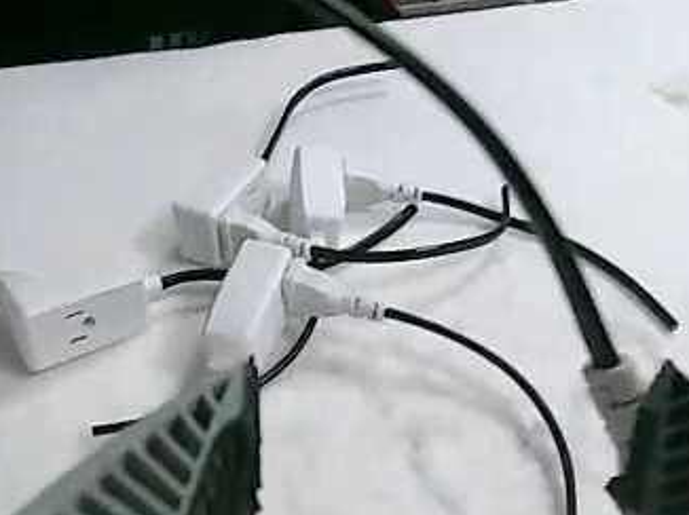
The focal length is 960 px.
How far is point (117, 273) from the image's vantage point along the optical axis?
0.34 m

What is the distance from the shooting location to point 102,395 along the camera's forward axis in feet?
1.05

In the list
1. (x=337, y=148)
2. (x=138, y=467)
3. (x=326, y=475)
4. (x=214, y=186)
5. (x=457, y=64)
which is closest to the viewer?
(x=138, y=467)

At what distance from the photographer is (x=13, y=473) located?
0.30 metres

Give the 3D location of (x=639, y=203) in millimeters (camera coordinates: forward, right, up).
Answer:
(404, 122, 23)

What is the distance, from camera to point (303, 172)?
0.39 m

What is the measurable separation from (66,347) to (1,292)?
0.097 ft

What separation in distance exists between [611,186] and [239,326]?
0.18m

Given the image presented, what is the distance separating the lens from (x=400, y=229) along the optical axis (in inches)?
14.99

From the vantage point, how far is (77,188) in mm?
392

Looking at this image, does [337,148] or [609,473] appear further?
[337,148]

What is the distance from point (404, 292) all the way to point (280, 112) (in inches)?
4.94

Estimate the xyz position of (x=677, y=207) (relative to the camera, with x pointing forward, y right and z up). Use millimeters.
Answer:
(404, 137, 21)

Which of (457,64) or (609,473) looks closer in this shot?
(609,473)

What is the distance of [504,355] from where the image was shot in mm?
344

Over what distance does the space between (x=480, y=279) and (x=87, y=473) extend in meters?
0.28

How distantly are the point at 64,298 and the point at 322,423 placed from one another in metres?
0.10

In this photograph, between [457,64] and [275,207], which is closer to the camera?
[275,207]

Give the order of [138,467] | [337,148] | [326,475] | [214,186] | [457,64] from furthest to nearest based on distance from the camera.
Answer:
[457,64]
[337,148]
[214,186]
[326,475]
[138,467]

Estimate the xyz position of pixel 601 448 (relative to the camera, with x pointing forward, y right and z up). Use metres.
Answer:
(0.322, 0.083, -0.061)

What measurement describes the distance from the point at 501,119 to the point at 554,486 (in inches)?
7.14

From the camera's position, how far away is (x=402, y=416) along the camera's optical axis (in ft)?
1.06

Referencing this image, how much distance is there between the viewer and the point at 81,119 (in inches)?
16.71
